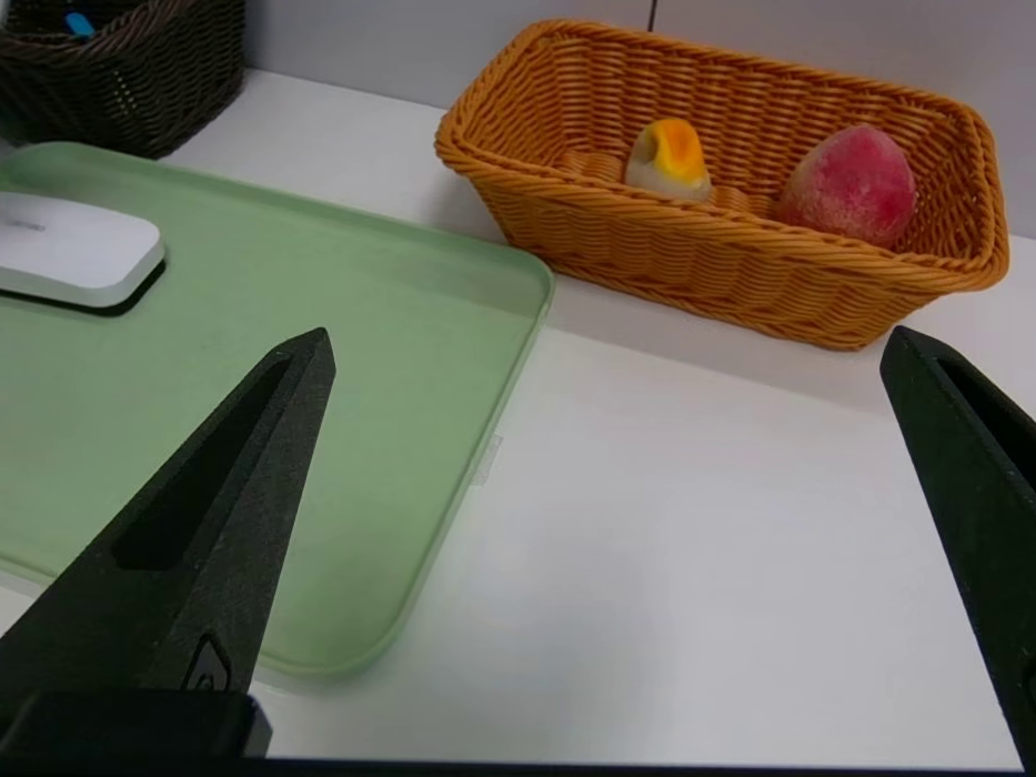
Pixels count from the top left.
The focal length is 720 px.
Whats the length of the orange wicker basket seen at [540, 129]
Give it in cm. A rough figure will do.
=> approx. 29 cm
